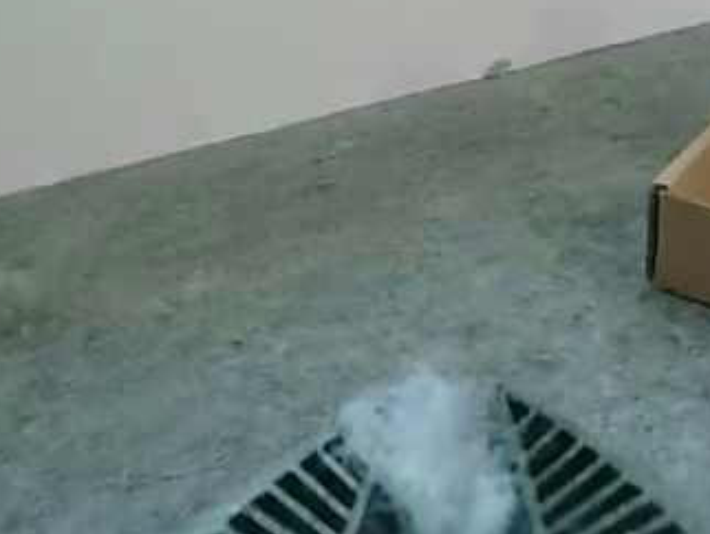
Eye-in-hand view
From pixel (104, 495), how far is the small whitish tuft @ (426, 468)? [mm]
About 208 millimeters.
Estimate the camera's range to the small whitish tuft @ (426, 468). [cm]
About 11.2 centimeters.
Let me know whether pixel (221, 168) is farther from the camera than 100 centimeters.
No.
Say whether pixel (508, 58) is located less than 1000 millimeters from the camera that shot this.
Yes.
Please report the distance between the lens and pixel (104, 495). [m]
About 0.300 meters.
